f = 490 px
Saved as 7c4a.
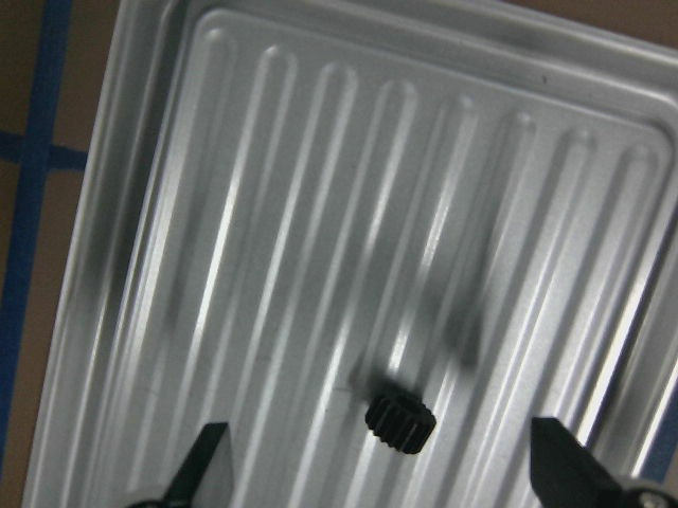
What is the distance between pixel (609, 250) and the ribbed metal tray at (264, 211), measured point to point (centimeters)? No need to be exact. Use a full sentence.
Measured in 3D, the distance from pixel (609, 250) to the ribbed metal tray at (264, 211) is 11 cm.
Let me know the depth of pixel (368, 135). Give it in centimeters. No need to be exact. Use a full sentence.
Relative to the camera, pixel (368, 135) sits at a depth of 16 cm.
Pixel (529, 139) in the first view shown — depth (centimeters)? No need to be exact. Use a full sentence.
Looking through the camera, pixel (529, 139) in the first view shown is about 16 cm away.
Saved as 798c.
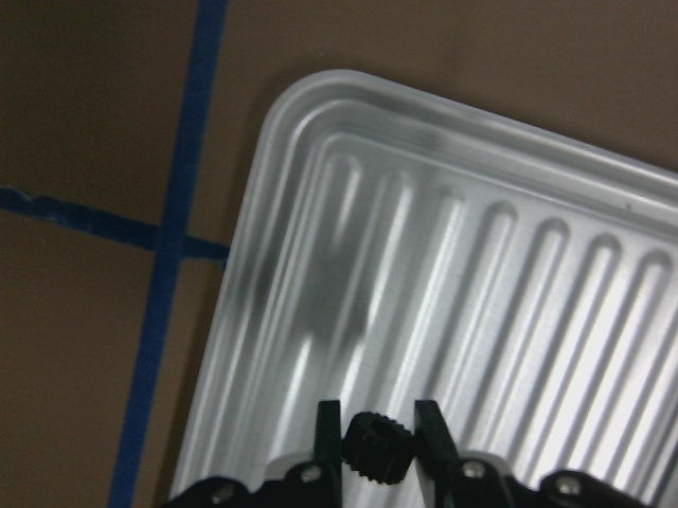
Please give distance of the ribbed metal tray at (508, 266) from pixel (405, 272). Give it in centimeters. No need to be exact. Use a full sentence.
Between the ribbed metal tray at (508, 266) and pixel (405, 272), the distance is 4 cm.
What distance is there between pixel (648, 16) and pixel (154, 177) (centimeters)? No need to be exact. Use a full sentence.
The distance separating pixel (648, 16) and pixel (154, 177) is roughly 18 cm.
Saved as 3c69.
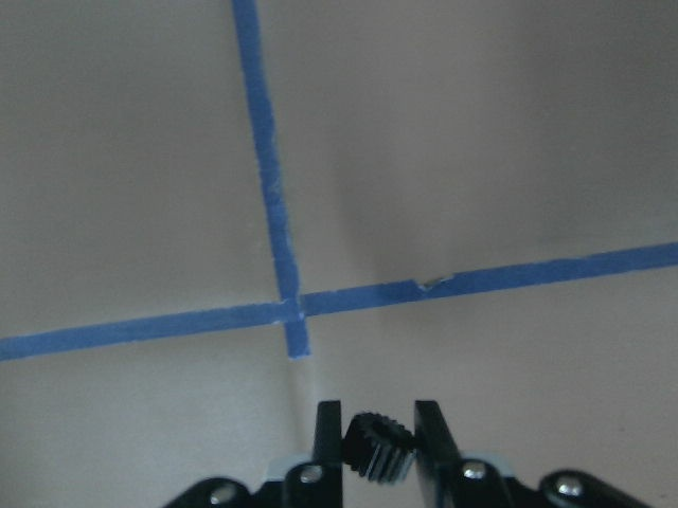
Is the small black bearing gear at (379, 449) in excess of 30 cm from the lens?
No.
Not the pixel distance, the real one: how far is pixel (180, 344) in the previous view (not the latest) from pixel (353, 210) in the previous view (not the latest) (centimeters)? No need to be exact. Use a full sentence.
The estimated distance from pixel (353, 210) in the previous view (not the latest) to pixel (180, 344) in the previous view (not the latest) is 9 cm.
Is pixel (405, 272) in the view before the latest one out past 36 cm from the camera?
No.
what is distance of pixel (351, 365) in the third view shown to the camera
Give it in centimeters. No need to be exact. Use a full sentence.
The z-distance from the camera to pixel (351, 365) in the third view shown is 22 cm.
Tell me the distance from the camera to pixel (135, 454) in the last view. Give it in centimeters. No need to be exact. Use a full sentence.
The camera depth at pixel (135, 454) in the last view is 22 cm.
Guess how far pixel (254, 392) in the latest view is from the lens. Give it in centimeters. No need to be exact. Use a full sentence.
Pixel (254, 392) in the latest view lies at roughly 22 cm from the camera.
